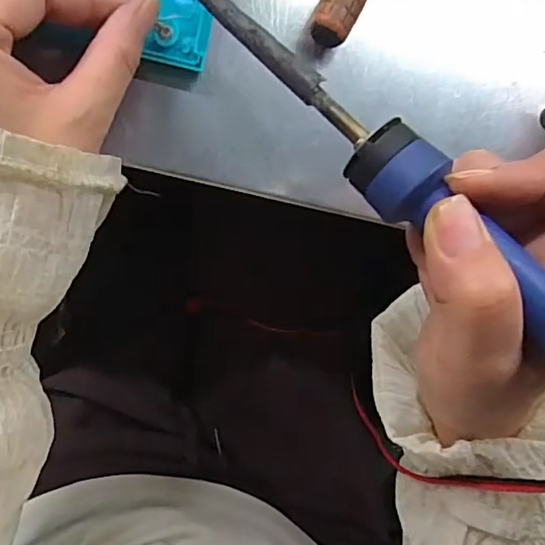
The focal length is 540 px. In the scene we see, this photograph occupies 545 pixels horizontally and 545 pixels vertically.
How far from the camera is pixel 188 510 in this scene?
14.46 inches

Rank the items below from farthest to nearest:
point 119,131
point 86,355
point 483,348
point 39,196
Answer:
point 86,355 → point 119,131 → point 39,196 → point 483,348

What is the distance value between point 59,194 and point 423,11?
0.19 m

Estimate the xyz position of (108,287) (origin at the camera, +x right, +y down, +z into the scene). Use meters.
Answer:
(-0.139, 0.013, 0.441)

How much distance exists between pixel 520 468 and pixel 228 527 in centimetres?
22.4

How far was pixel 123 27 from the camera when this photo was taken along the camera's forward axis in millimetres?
208

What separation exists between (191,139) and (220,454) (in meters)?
0.27

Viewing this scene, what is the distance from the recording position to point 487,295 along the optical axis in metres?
0.16

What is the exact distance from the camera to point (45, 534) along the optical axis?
351 mm

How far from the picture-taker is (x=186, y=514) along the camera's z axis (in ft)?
1.20

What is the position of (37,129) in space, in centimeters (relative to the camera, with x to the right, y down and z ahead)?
(-8.4, -5.1, 18.6)

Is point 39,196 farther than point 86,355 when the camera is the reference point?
No

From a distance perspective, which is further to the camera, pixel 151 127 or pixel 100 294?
pixel 100 294

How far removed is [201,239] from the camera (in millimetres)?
429

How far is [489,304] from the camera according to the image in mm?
158

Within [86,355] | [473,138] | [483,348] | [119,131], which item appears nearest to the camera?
[483,348]

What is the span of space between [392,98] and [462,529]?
0.666ft

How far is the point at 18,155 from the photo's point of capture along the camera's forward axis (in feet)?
0.58

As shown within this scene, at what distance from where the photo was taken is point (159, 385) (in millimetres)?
445

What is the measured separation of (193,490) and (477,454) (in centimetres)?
23.5

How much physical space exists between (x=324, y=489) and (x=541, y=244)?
1.006ft

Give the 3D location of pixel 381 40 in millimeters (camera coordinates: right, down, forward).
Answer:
(51, -110, 263)

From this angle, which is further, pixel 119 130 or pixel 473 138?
pixel 473 138
